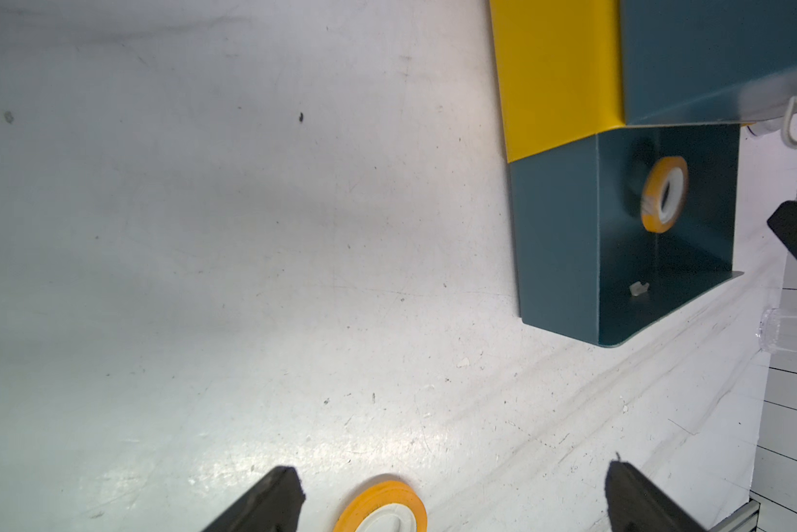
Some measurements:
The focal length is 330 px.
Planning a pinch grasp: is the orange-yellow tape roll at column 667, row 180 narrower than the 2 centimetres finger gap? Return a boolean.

False

